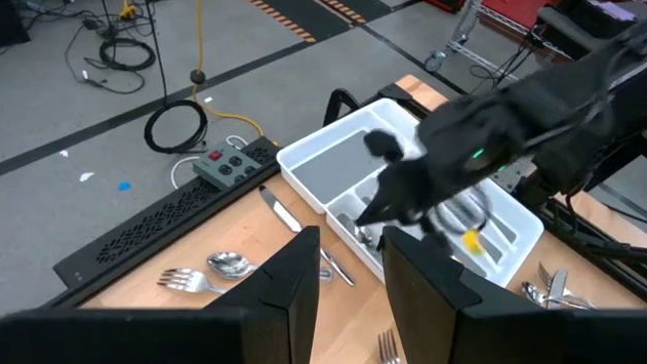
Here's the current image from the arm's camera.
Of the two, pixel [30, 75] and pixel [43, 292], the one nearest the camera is pixel [43, 292].
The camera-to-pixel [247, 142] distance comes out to 5.6 feet.
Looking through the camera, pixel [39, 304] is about 3.6 feet away.
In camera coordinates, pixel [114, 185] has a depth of 4.7 feet.
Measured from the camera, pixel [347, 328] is 1.5 feet away.
